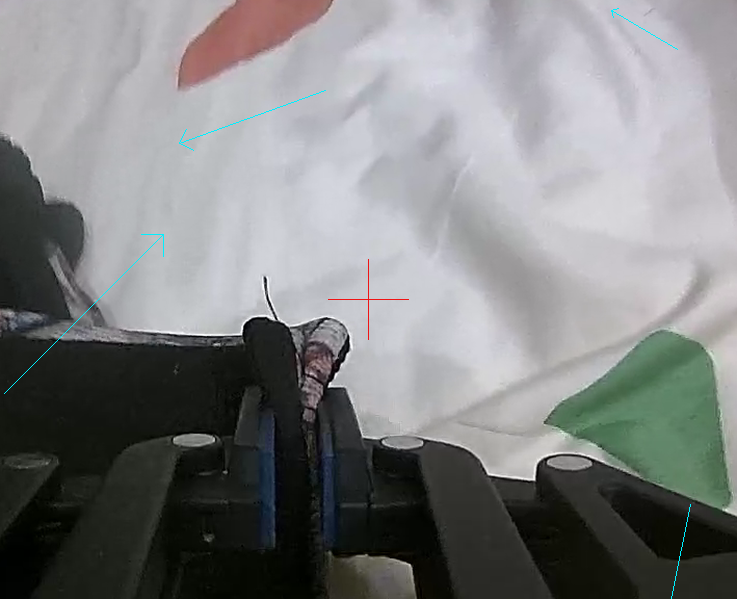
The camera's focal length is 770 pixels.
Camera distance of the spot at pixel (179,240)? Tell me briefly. Depth: 9.8 in.
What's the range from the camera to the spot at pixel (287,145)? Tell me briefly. 10.3 in, roughly.
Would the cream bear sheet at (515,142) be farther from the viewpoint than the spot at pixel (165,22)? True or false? false
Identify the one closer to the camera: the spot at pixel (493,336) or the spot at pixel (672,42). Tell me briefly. Closer: the spot at pixel (493,336)
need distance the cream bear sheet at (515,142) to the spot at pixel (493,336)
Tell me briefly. ~2.7 in
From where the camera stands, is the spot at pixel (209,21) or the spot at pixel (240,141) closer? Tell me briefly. It looks like the spot at pixel (240,141) is nearer.
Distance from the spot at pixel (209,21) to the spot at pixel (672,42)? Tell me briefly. About 7.7 in apart.
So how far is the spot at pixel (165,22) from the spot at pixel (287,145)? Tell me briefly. Best guess: 4.4 in.
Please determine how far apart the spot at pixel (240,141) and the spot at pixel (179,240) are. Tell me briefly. That's roughly 1.8 in.
